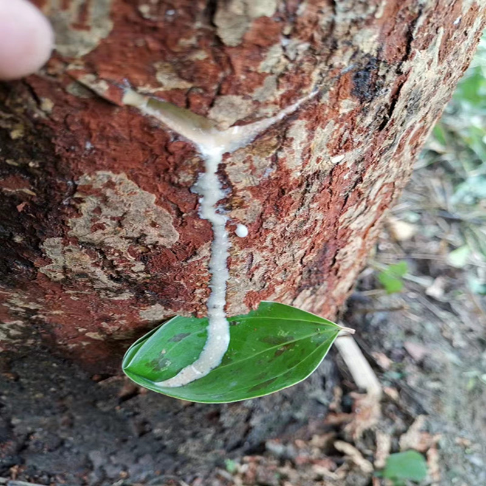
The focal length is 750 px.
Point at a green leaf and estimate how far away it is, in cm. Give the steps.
Location: (246, 358)
Edges: (122, 367), (333, 340)
Span in pixels = sqrt((333 - 122)**2 + (367 - 340)**2) = 213 px
True span ~ 7.9 cm
Distance from the camera = focal length * true span / span in pixels = 750 * 7.9 / 213 = 27.8 cm
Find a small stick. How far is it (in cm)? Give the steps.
Location: (358, 366)
Edges: (339, 336), (378, 398)
Span in pixels = sqrt((378 - 339)**2 + (398 - 336)**2) = 73 px
True span ~ 4.3 cm
Distance from the camera = focal length * true span / span in pixels = 750 * 4.3 / 73 = 44.2 cm
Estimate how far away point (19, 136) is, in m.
0.209
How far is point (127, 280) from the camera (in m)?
0.254
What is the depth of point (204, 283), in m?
0.262
